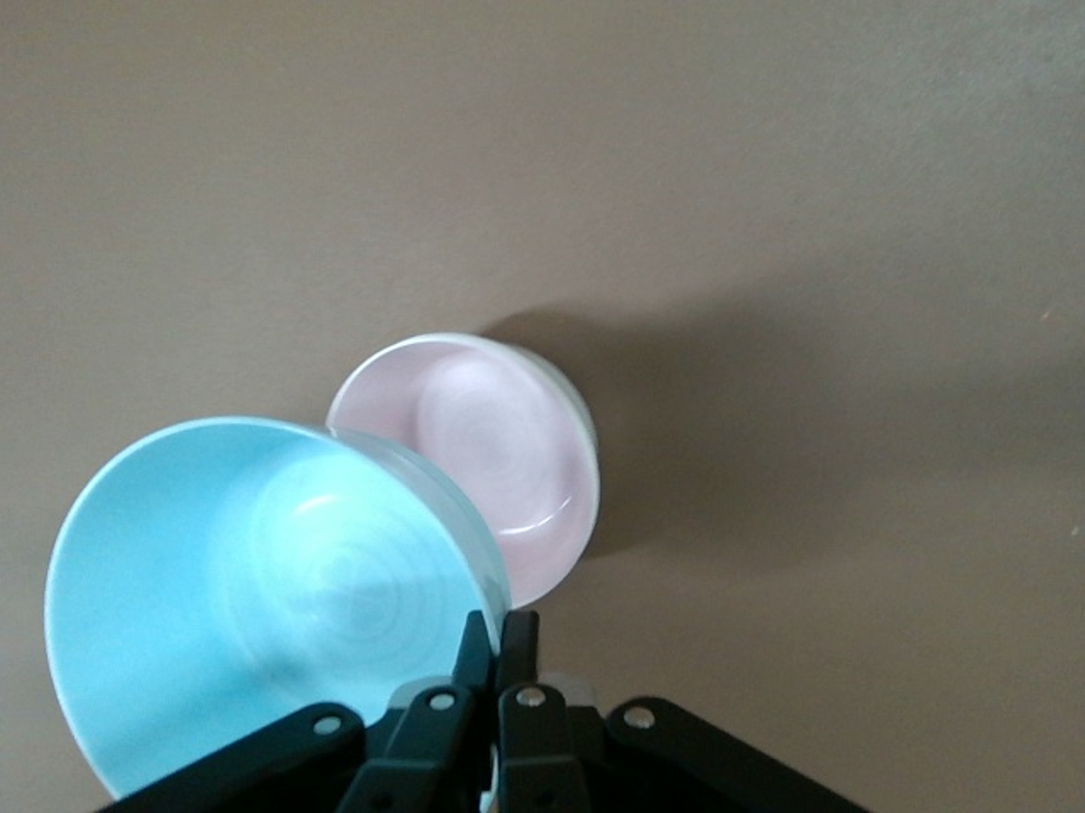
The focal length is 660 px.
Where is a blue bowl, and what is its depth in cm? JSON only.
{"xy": [255, 568], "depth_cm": 19.1}
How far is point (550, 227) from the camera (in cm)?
27.9
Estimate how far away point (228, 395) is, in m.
0.353
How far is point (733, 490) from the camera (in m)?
0.281
